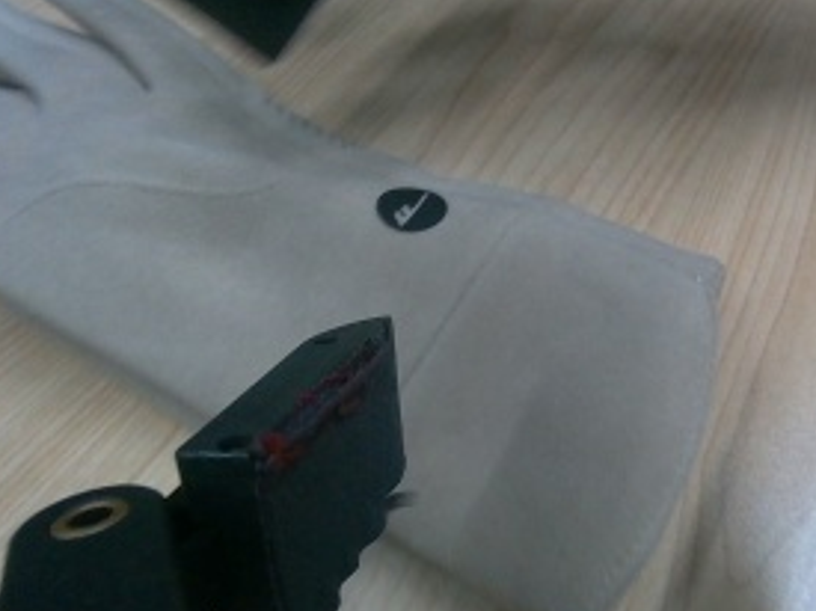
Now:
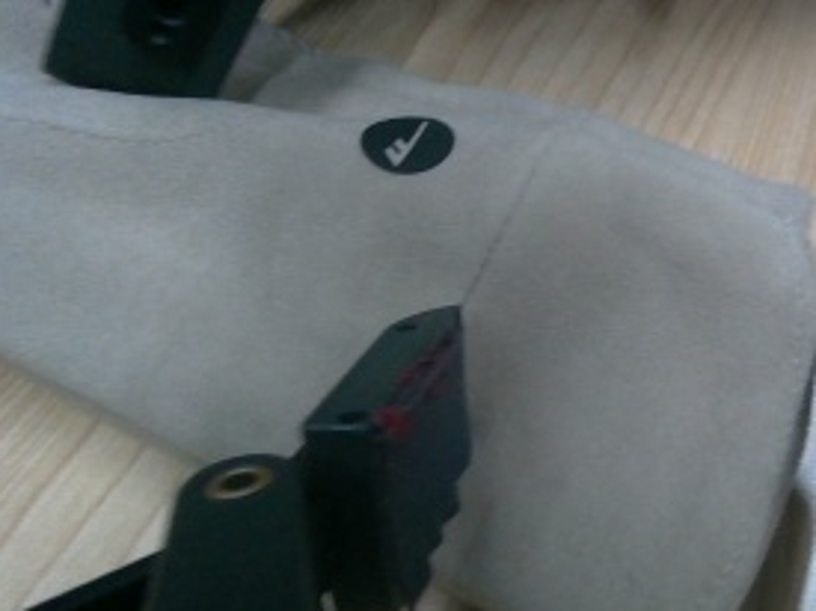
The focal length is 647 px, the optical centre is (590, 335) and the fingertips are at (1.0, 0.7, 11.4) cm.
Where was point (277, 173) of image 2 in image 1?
[312, 226]
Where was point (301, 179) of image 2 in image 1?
[329, 231]
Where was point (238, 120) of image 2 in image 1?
[284, 184]
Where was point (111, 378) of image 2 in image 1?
[190, 379]
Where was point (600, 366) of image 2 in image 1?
[545, 379]
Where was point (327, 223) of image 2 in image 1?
[347, 267]
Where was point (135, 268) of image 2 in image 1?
[205, 295]
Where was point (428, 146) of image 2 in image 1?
[427, 212]
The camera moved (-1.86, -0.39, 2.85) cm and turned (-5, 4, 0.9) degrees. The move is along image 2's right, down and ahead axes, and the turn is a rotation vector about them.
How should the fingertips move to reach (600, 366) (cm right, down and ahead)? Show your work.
In image 1: (545, 379)
Lens distortion: small
Without the rotation = (545, 379) rotated by (5, -4, -0.9) degrees = (500, 324)
Shift in x = 500 − 600 = -100 px
Pixels from centre = 500 − 590 = -90 px
Depth = (focal length × move right − pixels from centre × move ahead) ÷ shift = (647 × (-1.86) − (-90) × 2.85) ÷ (-100) = (-1203.42 − (-256.5)) ÷ (-100) = -946.92 ÷ (-100) = 9.5 cm
Right of the camera = (x − centre x) × depth ÷ focal length = (600 − 590) × 9.5 ÷ 647 = 0.1 cm
Down from the camera = (y − centre y) × depth ÷ focal length = (366 − 335) × 9.5 ÷ 647 = 0.5 cm
Offset = (right, down, depth) − fingertips = (0.1, 0.5, 9.5) − (1.0, 0.7, 11.4) = (-0.9, -0.2, -1.9) cm
Between the fingers? yes
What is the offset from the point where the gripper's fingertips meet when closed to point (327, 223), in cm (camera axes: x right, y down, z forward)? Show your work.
In image 1: (347, 267)
Lens distortion: small
Without the rotation = (347, 267) rotated by (5, -4, -0.9) degrees = (289, 211)
Shift in x = 289 − 327 = -38 px
Pixels from centre = 289 − 590 = -301 px
Depth = (focal length × move right − pixels from centre × move ahead) ÷ shift = (647 × (-1.86) − (-301) × 2.85) ÷ (-38) = (-1203.42 − (-857.85)) ÷ (-38) = -345.57 ÷ (-38) = 9.1 cm
Right of the camera = (x − centre x) × depth ÷ focal length = (327 − 590) × 9.1 ÷ 647 = -3.7 cm
Down from the camera = (y − centre y) × depth ÷ focal length = (223 − 335) × 9.1 ÷ 647 = -1.6 cm
Offset = (right, down, depth) − fingertips = (-3.7, -1.6, 9.1) − (1.0, 0.7, 11.4) = (-4.7, -2.3, -2.3) cm
Between the fingers? no
